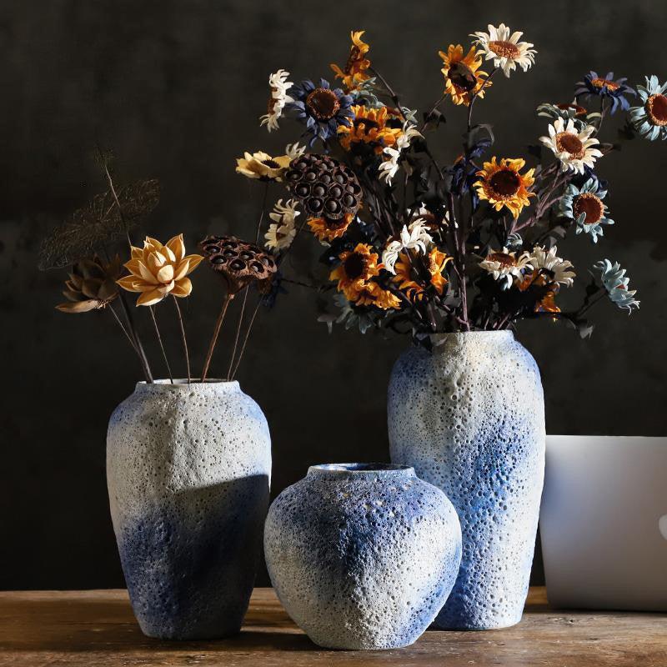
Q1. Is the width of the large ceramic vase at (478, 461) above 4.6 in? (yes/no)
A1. yes

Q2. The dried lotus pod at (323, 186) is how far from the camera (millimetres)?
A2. The camera is 1808 mm from the dried lotus pod at (323, 186).

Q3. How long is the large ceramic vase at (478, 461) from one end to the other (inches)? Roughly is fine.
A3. It measures roughly 14 in.

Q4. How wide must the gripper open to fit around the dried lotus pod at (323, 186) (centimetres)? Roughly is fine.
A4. Maybe 9 cm.

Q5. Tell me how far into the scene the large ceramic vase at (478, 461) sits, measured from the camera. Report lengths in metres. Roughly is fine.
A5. The depth is 1.87 m.

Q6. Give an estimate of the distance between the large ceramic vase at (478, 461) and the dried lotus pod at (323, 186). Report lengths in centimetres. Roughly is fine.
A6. Around 37 cm.

